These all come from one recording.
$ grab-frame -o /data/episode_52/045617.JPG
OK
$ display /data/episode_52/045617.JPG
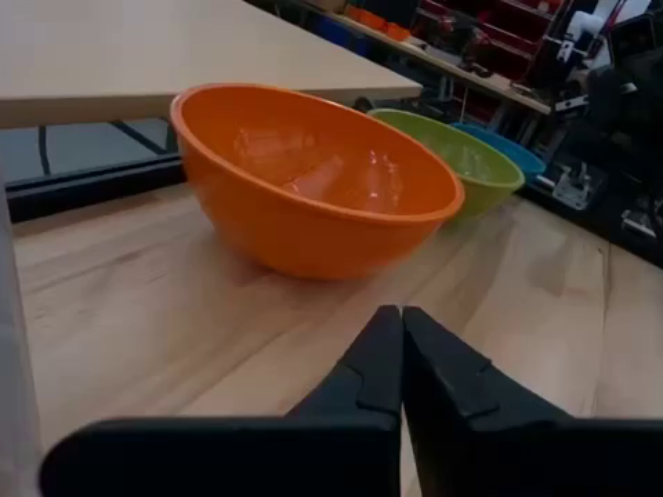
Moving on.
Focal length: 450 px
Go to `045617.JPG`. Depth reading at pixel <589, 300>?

46.4 centimetres.

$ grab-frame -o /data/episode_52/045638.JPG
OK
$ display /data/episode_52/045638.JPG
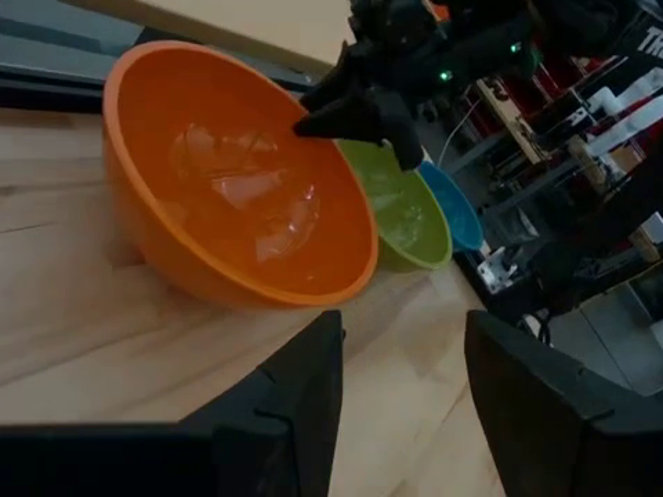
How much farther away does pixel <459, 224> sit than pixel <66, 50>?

31.8 centimetres.

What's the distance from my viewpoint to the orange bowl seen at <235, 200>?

39.1 centimetres.

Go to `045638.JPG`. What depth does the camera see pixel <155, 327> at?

31.0 centimetres.

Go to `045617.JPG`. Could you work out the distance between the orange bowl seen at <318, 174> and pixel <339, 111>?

6.7 centimetres.

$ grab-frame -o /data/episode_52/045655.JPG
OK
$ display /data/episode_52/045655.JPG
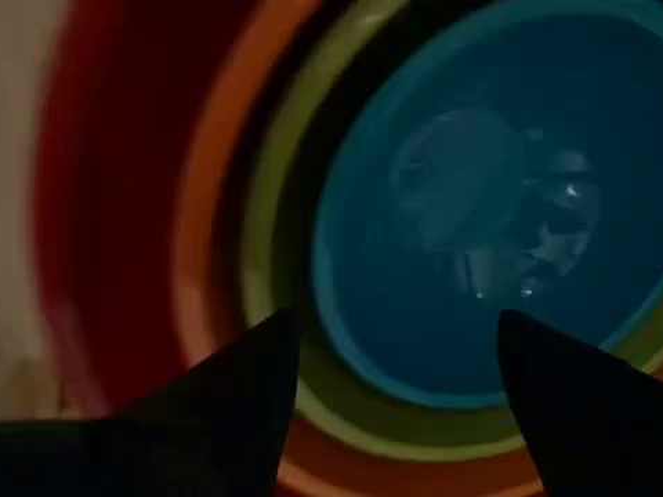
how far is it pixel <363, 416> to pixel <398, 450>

2.2 centimetres.

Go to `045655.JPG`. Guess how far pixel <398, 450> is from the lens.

17.6 centimetres.

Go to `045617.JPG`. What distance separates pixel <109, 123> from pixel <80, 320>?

27.2 centimetres.

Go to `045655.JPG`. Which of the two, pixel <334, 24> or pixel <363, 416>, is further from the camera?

Pixel <363, 416>.

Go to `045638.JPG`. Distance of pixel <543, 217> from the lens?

336.8 centimetres.

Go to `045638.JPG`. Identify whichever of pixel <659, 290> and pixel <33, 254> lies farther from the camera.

Pixel <659, 290>.

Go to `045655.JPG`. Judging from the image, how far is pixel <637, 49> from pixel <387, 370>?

14.3 centimetres.

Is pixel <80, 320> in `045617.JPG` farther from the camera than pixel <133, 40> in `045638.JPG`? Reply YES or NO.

NO.

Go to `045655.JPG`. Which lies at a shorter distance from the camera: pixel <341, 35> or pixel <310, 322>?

Pixel <341, 35>.

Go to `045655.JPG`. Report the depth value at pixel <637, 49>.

14.1 centimetres.

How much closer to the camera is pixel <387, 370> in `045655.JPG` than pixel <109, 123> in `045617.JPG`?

29.0 centimetres.

